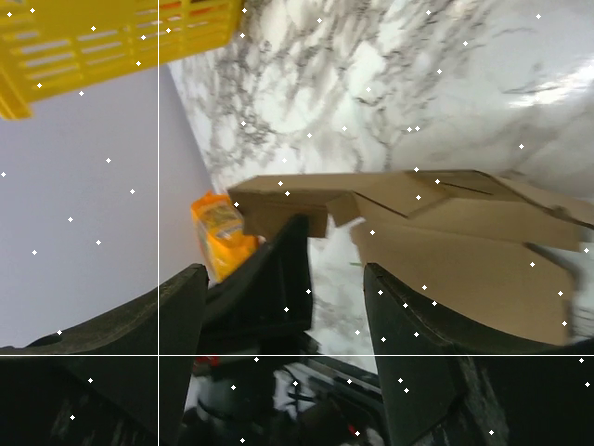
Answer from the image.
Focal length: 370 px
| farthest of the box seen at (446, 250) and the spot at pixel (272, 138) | the spot at pixel (272, 138) |
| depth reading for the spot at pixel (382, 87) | 9.5 in |
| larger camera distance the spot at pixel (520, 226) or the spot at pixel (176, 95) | the spot at pixel (176, 95) |
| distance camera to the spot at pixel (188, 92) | 26.5 in |
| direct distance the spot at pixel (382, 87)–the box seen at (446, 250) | 4.5 in |
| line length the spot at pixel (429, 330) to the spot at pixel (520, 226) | 4.9 in |
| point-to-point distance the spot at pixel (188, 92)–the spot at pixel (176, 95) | 5.0 in |
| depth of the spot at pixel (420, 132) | 8.9 in |
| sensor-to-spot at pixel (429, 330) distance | 3.1 in |
